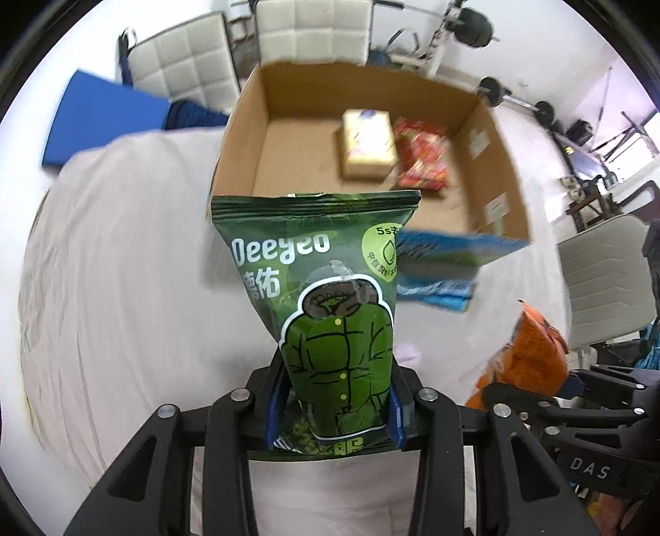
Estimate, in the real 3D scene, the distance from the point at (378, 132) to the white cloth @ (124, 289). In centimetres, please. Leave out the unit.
41.1
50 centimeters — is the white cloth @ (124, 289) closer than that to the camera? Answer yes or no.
yes
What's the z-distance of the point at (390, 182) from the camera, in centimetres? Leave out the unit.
32.5
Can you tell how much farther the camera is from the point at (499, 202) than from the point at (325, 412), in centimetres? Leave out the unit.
18.1
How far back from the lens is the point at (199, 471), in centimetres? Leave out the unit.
22.2
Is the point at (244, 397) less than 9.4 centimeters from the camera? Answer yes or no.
yes
